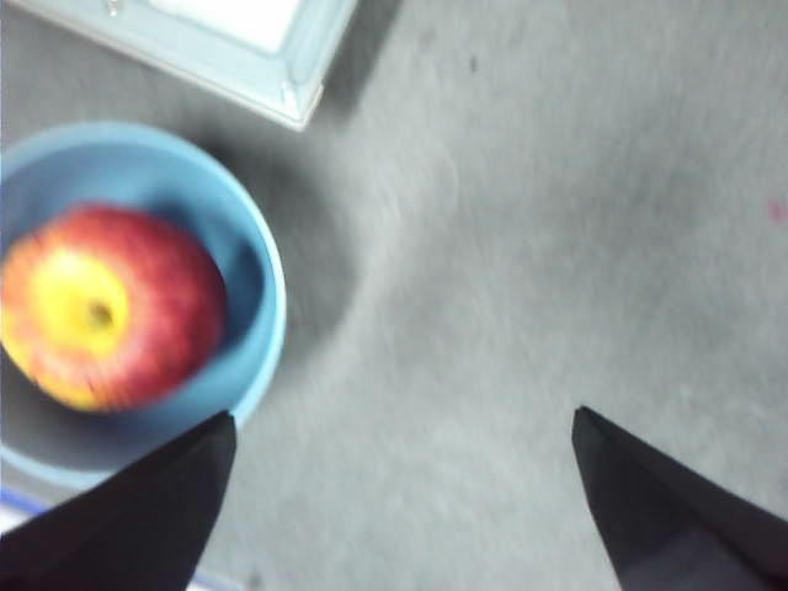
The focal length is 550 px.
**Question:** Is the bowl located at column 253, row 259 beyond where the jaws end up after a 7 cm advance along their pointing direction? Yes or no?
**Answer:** Yes

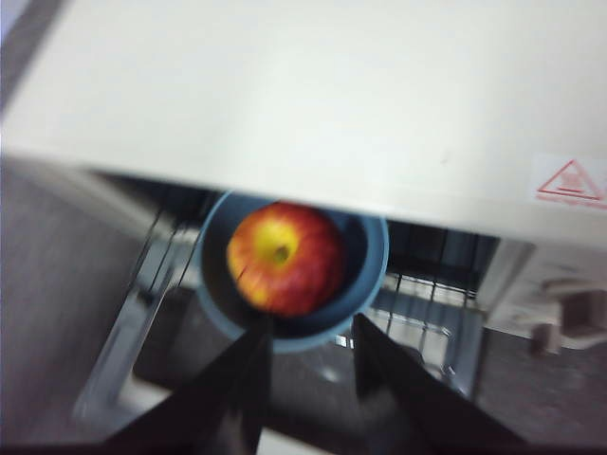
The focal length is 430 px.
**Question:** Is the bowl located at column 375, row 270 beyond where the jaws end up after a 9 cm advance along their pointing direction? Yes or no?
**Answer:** Yes

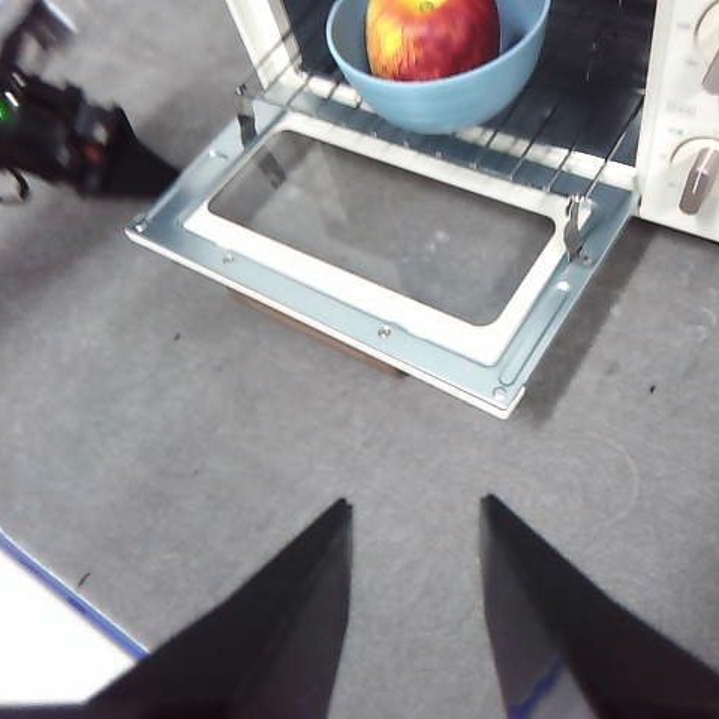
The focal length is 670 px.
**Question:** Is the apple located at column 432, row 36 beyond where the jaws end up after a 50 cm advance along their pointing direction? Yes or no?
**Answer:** No

